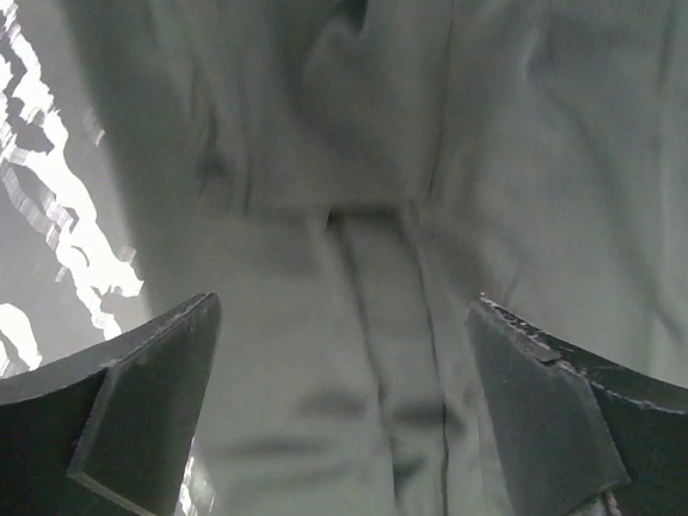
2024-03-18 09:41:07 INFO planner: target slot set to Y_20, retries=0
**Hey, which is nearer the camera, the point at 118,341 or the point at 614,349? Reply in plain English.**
Of the two, the point at 118,341 and the point at 614,349, the one nearest the camera is the point at 118,341.

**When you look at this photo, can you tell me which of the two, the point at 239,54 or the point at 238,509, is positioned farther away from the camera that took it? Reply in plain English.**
Of the point at 239,54 and the point at 238,509, the more distant from the viewpoint is the point at 238,509.

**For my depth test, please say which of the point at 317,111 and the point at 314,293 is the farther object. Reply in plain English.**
Of the point at 317,111 and the point at 314,293, the one with the larger depth is the point at 314,293.

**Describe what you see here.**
A close view of a creased grey-green piece of fabric, possibly a garment, on a shiny grey surface, with two dark gripper fingers reaching in from the lower corners.

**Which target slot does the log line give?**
The target slot is Y_20.

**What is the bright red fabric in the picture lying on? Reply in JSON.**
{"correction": "the fabric is grey-green, not bright red", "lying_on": "a grey surface with bright reflections"}

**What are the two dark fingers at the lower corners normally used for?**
Gripping and picking things up

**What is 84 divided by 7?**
12

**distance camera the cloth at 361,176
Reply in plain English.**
The z-distance from the camera to the cloth at 361,176 is 17.5 centimeters.

